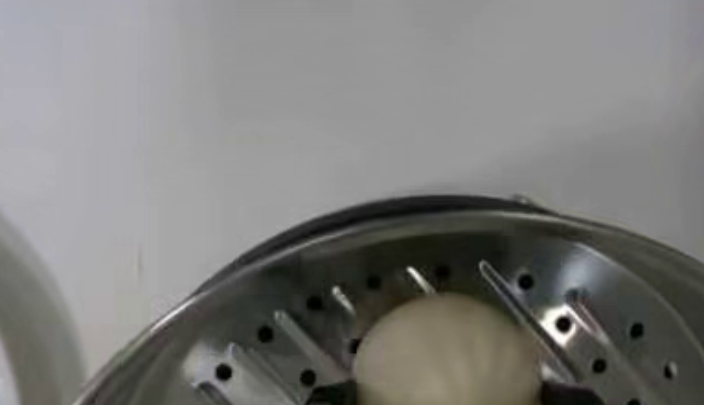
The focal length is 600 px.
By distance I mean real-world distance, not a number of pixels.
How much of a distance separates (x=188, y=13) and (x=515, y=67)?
0.663 feet

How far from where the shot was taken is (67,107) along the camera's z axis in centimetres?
38.2

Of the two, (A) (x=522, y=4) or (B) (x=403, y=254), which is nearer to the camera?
(B) (x=403, y=254)

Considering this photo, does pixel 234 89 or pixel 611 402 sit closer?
pixel 611 402

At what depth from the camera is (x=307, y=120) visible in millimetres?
383

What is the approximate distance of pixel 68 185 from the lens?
0.384 meters

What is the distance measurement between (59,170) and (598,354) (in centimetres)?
32.2

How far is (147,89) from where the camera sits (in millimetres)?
382

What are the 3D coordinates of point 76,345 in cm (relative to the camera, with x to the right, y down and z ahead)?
(-17.0, 8.9, 38.8)

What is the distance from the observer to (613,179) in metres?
0.382

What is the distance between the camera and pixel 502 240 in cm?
23.7

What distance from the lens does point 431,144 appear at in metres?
0.383

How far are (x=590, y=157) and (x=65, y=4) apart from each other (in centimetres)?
33.2

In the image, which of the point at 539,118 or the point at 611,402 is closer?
the point at 611,402

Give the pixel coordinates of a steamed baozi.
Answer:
(445,365)

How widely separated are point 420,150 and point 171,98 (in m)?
0.153

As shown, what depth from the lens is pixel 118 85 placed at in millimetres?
382

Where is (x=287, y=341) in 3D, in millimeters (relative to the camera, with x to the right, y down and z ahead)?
(-25, 55, 240)
